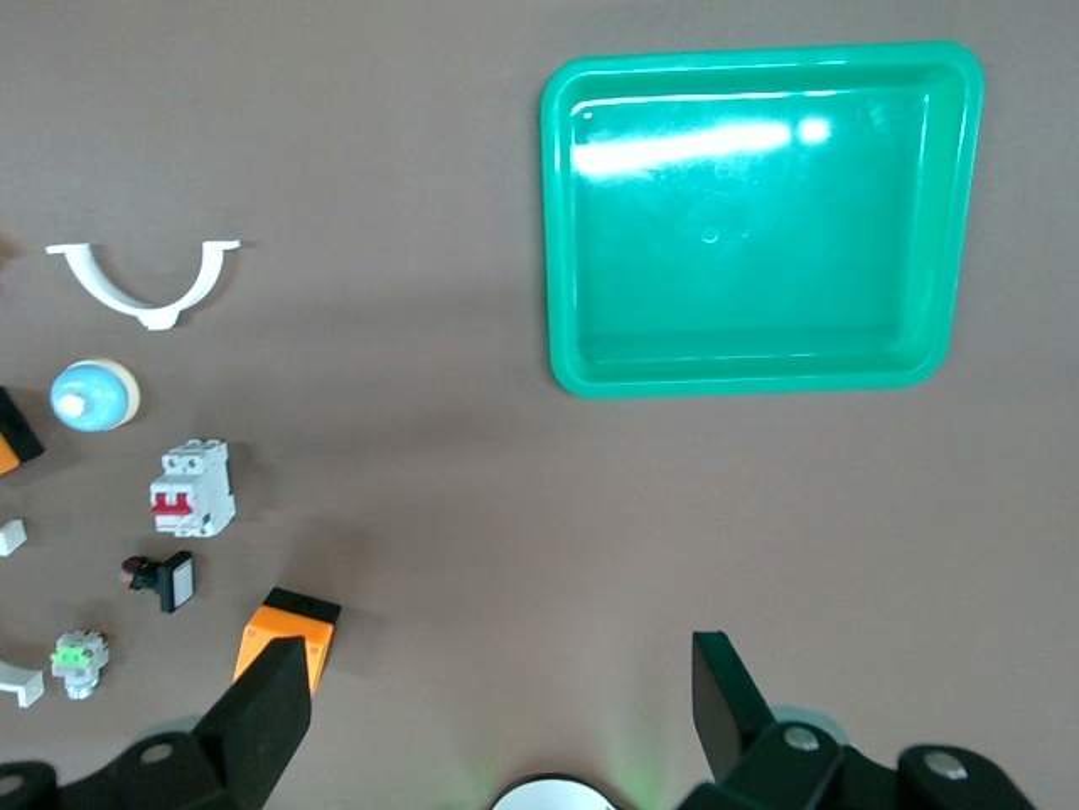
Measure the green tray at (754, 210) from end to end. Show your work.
True span ≈ 33.3 cm
Endpoints: (547, 230), (966, 212)
Span in pixels = √((966 - 547)² + (230 - 212)²) = 419 px
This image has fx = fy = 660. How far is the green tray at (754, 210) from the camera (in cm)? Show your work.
Depth = focal length × true span / span in pixels = 660 × 33.3 / 419 = 52.5 cm
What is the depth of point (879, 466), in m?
0.599
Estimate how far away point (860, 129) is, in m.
0.516
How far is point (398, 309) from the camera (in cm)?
56.2
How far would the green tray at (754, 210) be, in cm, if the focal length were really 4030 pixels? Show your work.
Depth = focal length × true span / span in pixels = 4030 × 33.3 / 419 = 320.3 cm
